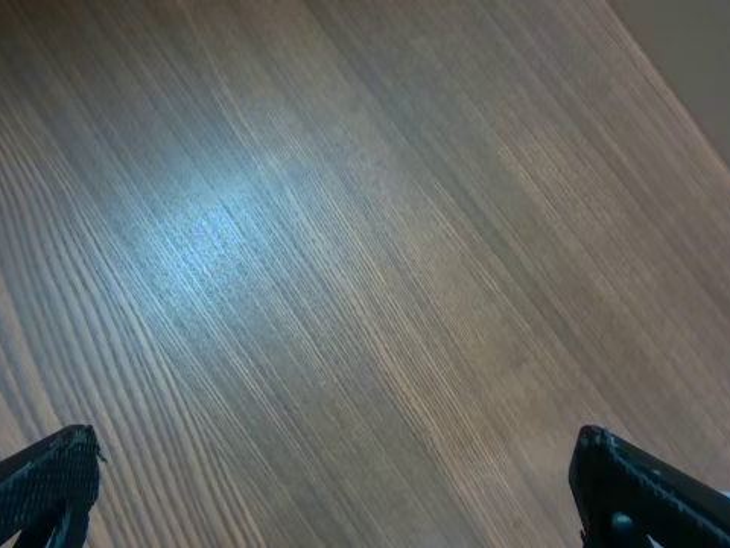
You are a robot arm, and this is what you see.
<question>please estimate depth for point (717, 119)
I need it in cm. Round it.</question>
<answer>48 cm</answer>
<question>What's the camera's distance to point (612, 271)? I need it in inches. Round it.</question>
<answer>16 in</answer>
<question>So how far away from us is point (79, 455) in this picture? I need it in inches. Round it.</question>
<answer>3 in</answer>
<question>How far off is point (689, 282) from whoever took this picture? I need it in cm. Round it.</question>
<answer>43 cm</answer>
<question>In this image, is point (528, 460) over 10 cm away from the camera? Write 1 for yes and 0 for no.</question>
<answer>1</answer>
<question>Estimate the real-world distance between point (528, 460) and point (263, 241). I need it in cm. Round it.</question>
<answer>24 cm</answer>
